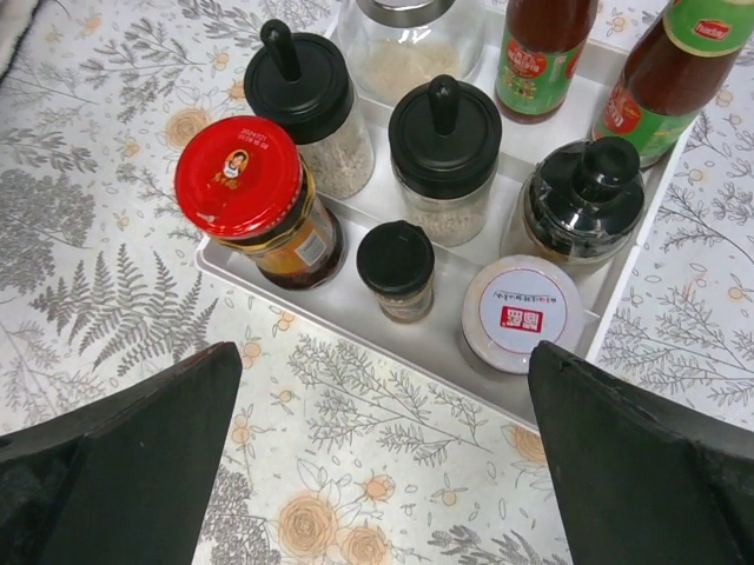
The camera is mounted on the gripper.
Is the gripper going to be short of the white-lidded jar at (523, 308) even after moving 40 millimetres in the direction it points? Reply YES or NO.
YES

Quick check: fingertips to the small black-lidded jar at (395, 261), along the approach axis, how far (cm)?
approx. 9.9 centimetres

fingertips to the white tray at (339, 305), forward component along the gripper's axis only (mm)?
approx. 148 millimetres

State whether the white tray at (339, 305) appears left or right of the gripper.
left

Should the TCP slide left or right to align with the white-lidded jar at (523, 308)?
right

